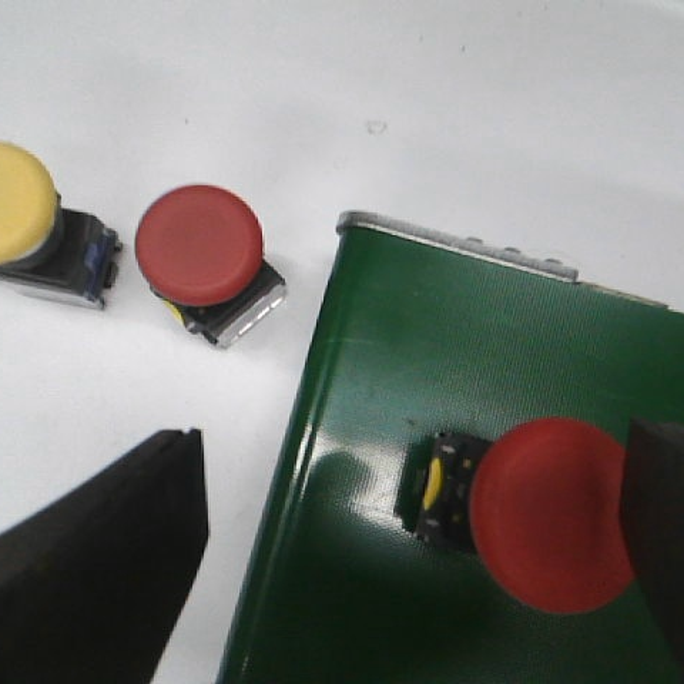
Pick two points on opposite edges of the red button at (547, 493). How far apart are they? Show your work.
Real size ≈ 3.8 cm
Endpoints: (542, 418), (556, 612)
Apparent size = sqrt((556 - 542)^2 + (612 - 418)^2) = 195 px
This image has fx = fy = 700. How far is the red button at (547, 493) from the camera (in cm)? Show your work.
Distance = focal length * real size / apparent size = 700 * 3.8 / 195 = 13.6 cm
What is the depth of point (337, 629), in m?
0.201
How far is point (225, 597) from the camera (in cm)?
26.3
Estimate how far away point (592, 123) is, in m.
0.323
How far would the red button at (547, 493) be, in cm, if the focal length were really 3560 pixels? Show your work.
Distance = focal length * real size / apparent size = 3560 * 3.8 / 195 = 69.4 cm
